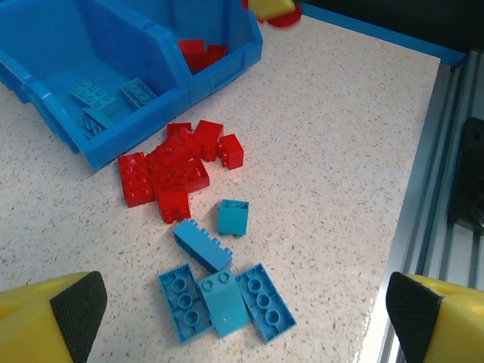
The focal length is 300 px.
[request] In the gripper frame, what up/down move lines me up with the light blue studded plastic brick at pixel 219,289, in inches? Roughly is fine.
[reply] 5 in down
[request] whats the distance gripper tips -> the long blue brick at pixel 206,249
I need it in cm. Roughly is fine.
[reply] 20 cm
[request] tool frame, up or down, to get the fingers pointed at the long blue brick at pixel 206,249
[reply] down
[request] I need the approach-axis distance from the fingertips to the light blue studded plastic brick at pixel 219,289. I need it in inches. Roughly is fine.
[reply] 5 in
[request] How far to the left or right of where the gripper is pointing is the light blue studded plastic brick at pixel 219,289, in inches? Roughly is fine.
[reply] 1 in left
